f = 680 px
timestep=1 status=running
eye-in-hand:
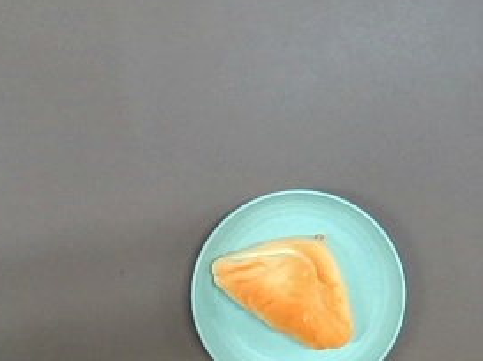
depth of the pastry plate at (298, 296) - 24 in.
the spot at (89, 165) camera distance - 26 in.
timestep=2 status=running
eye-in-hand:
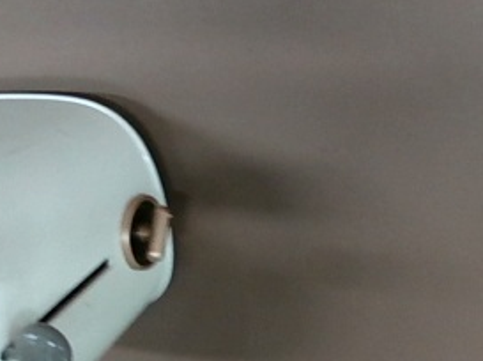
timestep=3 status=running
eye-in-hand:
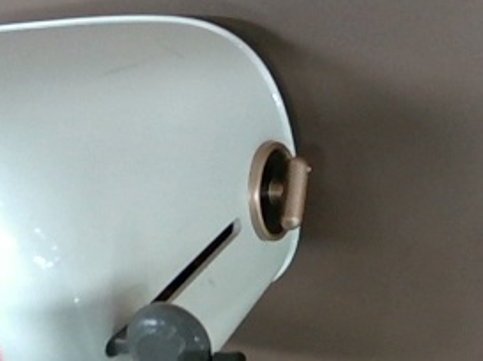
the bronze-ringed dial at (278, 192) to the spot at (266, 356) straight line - 5 in.
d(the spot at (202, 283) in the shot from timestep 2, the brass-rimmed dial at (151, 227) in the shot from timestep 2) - 3 in.
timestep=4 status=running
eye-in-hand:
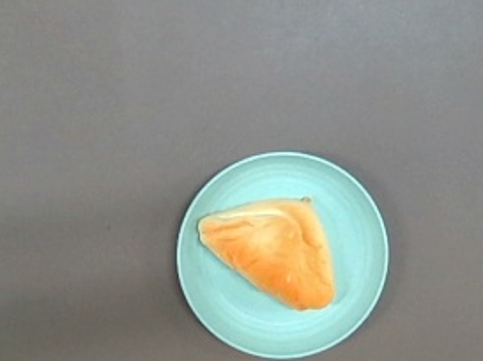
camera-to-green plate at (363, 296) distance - 26 in.
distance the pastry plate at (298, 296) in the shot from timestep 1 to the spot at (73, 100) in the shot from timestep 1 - 11 in.
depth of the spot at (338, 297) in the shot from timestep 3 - 13 in.
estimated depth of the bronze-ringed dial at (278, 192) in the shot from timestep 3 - 10 in.
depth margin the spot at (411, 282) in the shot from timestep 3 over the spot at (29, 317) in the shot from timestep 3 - 5 in.
